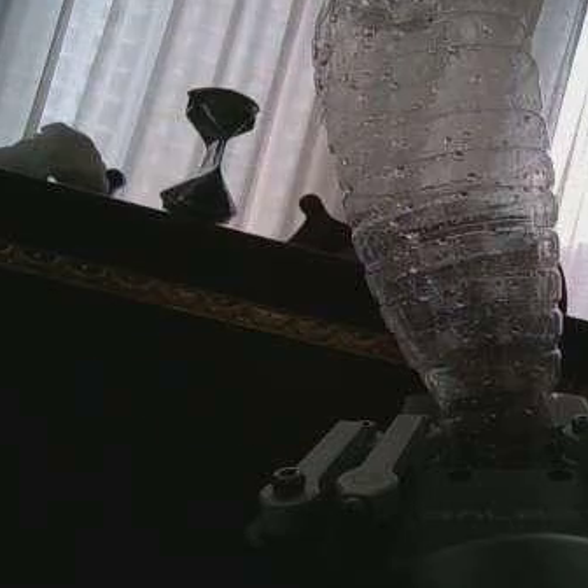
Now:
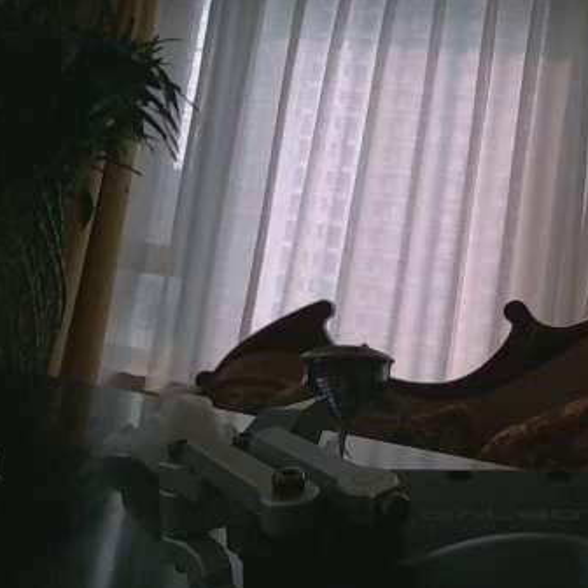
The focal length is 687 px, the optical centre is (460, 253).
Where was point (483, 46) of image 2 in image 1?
out of view
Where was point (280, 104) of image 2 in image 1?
out of view
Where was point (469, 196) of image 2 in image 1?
[274, 96]
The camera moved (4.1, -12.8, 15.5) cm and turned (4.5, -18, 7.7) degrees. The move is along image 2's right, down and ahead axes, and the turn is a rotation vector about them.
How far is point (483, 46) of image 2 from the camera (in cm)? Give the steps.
In image 1: out of view, so can't triangulate
Depth ≈ 254.3 cm
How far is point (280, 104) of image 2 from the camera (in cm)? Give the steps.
In image 1: out of view, so can't triangulate
Depth ≈ 266.0 cm
